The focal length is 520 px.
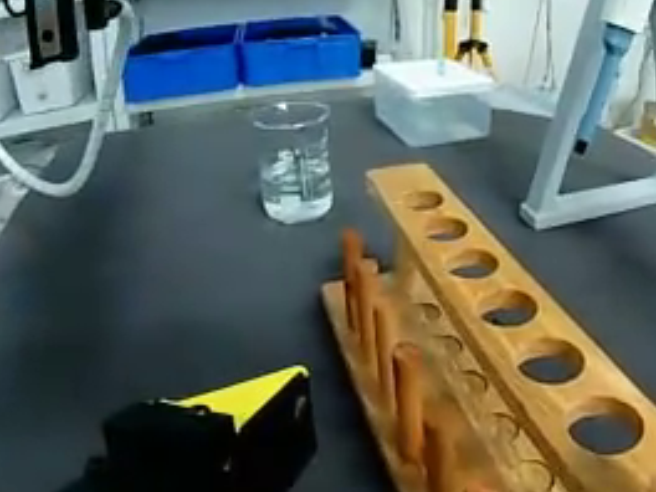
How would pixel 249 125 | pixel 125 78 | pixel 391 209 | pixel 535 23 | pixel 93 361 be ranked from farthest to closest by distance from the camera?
pixel 535 23 > pixel 125 78 > pixel 249 125 > pixel 93 361 > pixel 391 209

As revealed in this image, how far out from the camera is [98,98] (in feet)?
5.661

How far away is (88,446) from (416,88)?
44.6cm

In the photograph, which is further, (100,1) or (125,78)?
(125,78)

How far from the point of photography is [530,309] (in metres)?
0.179

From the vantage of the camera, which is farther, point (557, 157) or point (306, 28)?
point (306, 28)

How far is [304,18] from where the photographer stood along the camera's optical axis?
2.115 metres

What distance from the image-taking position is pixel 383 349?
22.2 cm

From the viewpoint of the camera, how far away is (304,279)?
14.20 inches

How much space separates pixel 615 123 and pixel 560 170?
2766 millimetres

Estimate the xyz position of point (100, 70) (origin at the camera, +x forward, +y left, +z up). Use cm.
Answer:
(165.7, 84.1, 56.2)

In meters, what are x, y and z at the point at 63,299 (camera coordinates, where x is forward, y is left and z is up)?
(0.363, 0.206, -0.043)

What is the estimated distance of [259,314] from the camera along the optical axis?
332 mm

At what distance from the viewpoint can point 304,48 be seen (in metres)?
1.660

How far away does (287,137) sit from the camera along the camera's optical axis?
0.388 metres

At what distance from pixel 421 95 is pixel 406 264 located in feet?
0.897

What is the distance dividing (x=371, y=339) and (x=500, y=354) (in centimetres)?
9.8

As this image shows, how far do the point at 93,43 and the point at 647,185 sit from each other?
1.767 metres

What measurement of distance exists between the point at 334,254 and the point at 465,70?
320 mm

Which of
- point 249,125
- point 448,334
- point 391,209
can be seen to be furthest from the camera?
point 249,125

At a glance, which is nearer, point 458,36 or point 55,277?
point 55,277

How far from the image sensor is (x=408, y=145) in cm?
55.3

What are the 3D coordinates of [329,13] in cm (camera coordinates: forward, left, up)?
(218.5, 4.1, 101.5)
